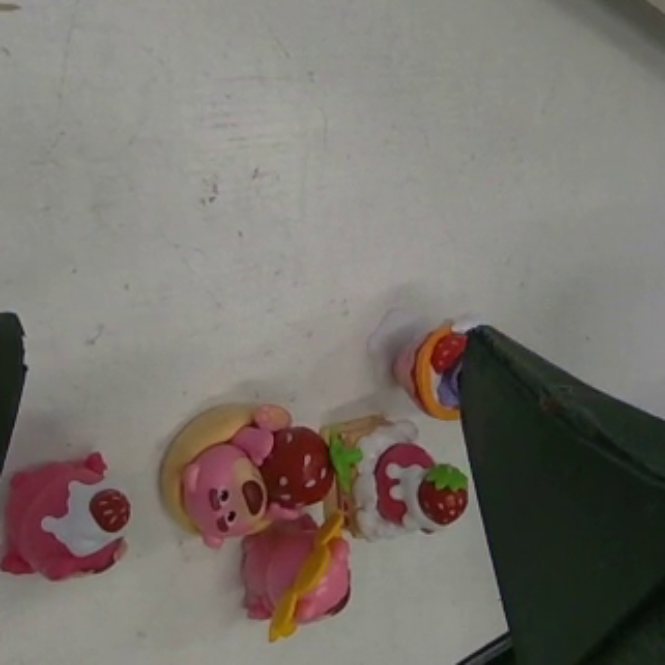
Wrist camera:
From the camera's view, which side of the pink toy near (295, 562) should I push, right or left, to slide it away from the strawberry near (442, 496)?
A. left
B. right
B. right
After a horizontal mirror of the image, is the pink toy near (295, 562) found to the left or right of the strawberry near (442, 496)?
A. right
B. left
A. right
